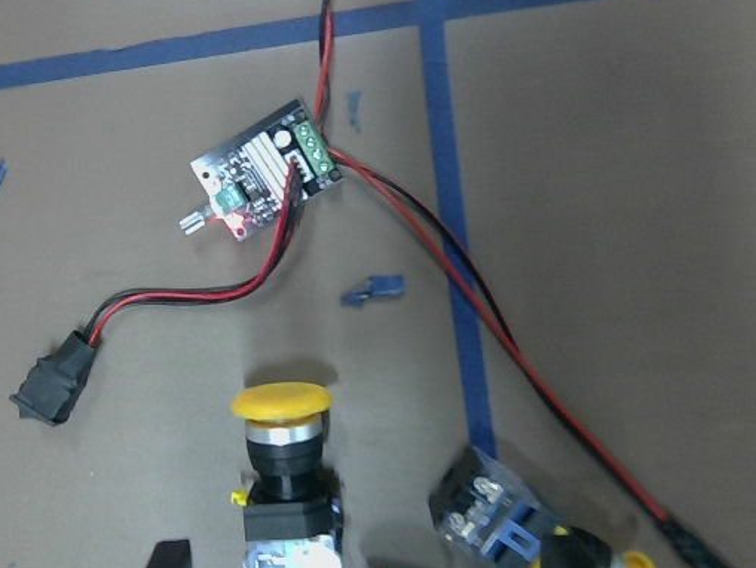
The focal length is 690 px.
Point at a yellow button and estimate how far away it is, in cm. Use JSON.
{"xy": [272, 402], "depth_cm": 25.0}
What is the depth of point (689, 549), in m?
0.267
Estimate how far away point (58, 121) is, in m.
0.283
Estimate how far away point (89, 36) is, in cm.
27.9
